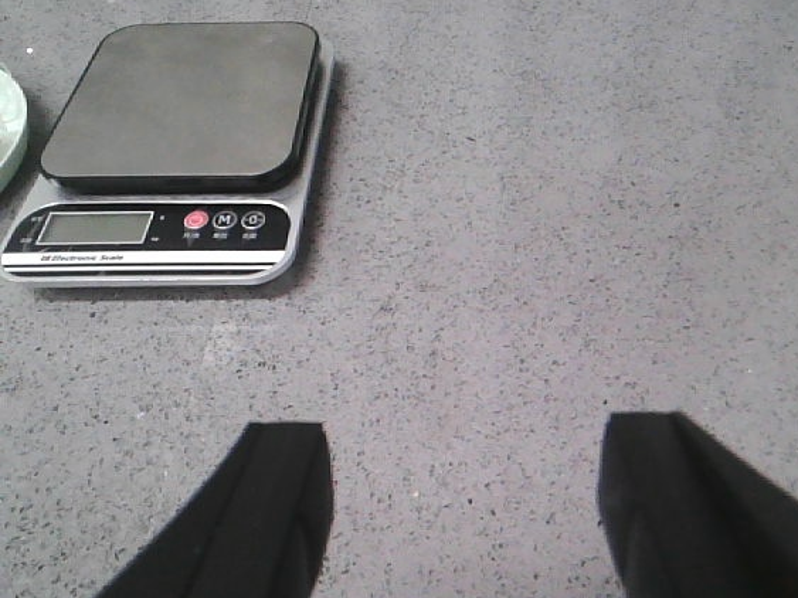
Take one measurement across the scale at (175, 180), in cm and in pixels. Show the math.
Real size ≈ 14.1 cm
Opposite edges: (41, 155), (315, 155)
Apparent size = 315 - 41 = 274 px
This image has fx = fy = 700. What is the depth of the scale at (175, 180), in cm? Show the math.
Depth = focal length · real size / apparent size = 700 · 14.1 / 274 = 36.0 cm
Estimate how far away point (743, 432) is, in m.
0.301
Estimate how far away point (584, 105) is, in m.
0.443
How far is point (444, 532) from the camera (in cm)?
27.8
